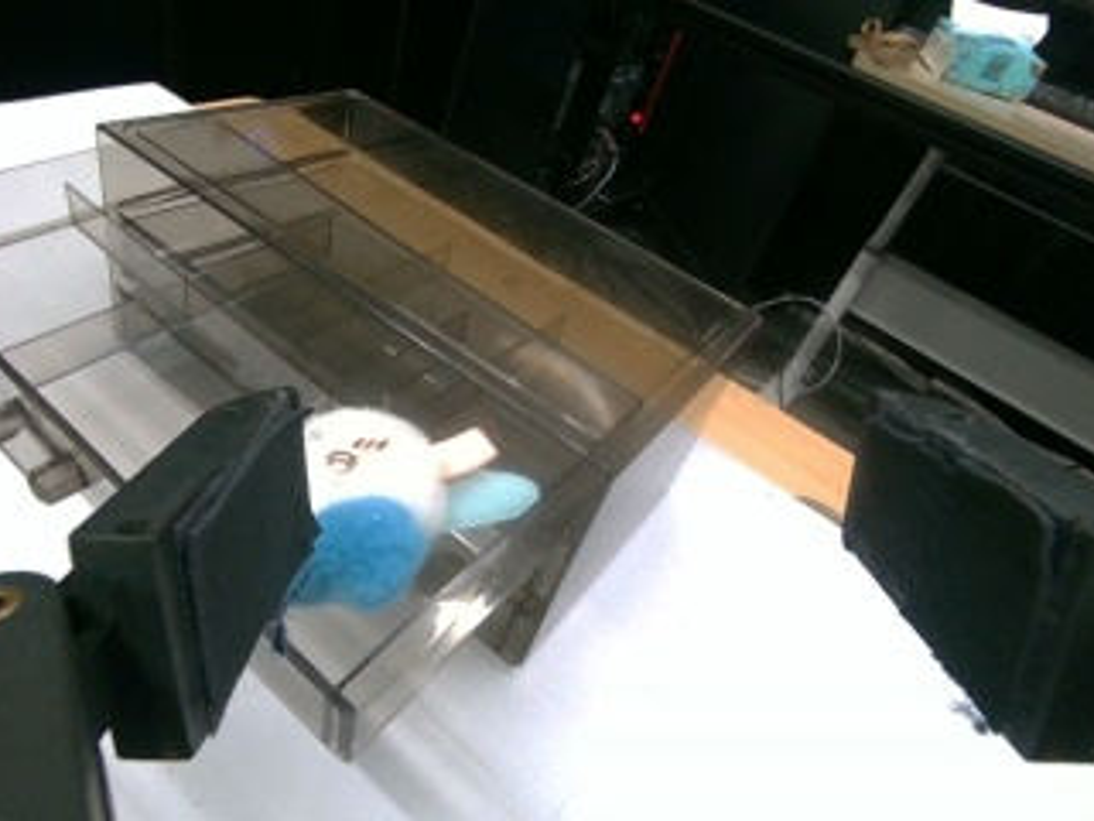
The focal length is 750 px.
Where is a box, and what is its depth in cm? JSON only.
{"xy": [989, 63], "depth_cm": 102.9}
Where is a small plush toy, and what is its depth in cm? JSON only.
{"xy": [401, 487], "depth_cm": 18.1}
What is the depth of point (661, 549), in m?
0.33
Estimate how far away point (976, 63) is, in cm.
103.2
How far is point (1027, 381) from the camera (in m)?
1.42
